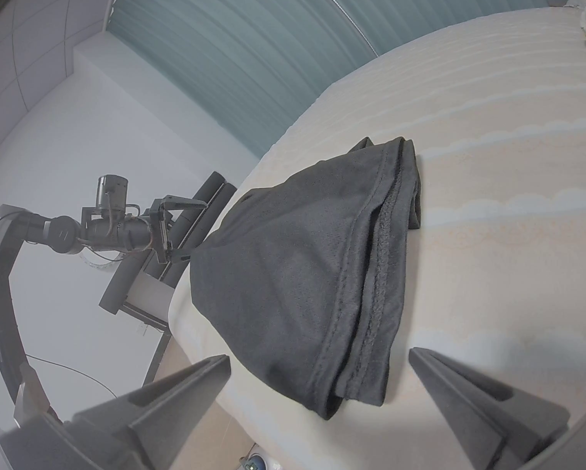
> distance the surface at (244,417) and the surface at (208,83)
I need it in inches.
roughly 95.9 in
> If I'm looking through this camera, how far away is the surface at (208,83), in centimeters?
roughly 170.3 cm
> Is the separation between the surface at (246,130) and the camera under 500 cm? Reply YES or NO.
YES
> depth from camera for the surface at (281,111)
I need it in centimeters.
roughly 178.5 cm
